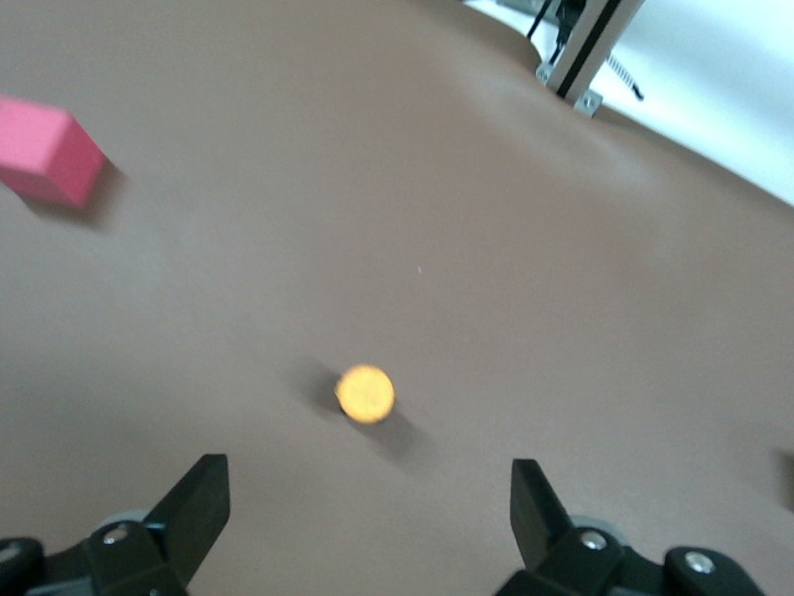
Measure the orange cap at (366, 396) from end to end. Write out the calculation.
Physical size: about 4.2 cm
Edge pixels: (352, 367), (379, 421)
Size in pixels = sqrt((379 - 352)^2 + (421 - 367)^2) = 60 px
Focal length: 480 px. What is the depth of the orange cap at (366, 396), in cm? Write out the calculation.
Distance = focal length * physical size / size in pixels = 480 * 4.2 / 60 = 33.6 cm
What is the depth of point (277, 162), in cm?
46.9
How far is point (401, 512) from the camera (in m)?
0.382
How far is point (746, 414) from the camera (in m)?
0.433
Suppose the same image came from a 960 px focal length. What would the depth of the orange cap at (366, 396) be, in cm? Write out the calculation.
Distance = focal length * physical size / size in pixels = 960 * 4.2 / 60 = 67.2 cm
